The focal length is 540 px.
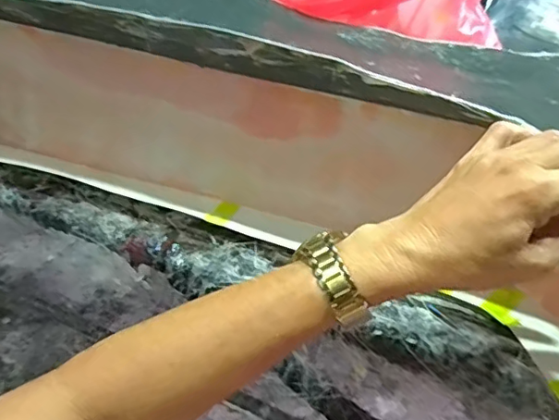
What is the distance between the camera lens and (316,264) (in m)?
0.349

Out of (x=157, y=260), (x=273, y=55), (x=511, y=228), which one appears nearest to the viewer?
(x=511, y=228)

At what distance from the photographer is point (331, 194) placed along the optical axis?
51.0 centimetres

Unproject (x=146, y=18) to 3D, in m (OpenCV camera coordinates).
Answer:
(-0.107, -0.154, 0.417)

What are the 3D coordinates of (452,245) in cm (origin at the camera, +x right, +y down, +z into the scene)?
(9.7, 1.9, 32.9)

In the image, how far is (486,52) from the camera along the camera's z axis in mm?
566

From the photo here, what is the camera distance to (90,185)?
0.513 meters

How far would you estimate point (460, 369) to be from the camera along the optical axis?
0.433 metres

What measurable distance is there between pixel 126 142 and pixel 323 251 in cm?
27.3

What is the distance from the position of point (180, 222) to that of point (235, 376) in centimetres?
19.8

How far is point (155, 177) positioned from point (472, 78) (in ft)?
1.045

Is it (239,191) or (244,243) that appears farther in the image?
(239,191)

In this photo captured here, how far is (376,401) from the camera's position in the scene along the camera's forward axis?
1291mm

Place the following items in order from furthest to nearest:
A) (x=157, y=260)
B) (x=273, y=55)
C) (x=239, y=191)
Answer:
(x=239, y=191)
(x=157, y=260)
(x=273, y=55)

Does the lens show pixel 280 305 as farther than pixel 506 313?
No

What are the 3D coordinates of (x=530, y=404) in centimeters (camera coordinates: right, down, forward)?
(17.3, 13.5, 42.0)

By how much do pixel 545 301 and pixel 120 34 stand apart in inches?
16.38

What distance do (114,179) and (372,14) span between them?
1.086ft

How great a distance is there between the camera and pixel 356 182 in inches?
19.43

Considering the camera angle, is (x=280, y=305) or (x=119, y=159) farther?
(x=119, y=159)

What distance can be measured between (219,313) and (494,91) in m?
0.324

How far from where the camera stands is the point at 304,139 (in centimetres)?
48.6

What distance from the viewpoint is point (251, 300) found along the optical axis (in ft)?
1.131
